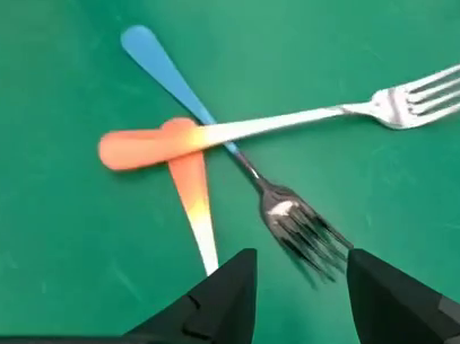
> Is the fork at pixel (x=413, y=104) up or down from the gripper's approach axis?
It's up in the gripper's frame.
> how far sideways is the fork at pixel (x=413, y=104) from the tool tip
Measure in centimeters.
6.8 cm right, roughly.
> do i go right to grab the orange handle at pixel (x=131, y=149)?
no
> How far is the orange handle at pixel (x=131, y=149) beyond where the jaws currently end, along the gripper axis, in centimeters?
Something like 8.2 cm.
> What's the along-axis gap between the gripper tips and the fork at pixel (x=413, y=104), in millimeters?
Roughly 111 mm ahead of the tips.
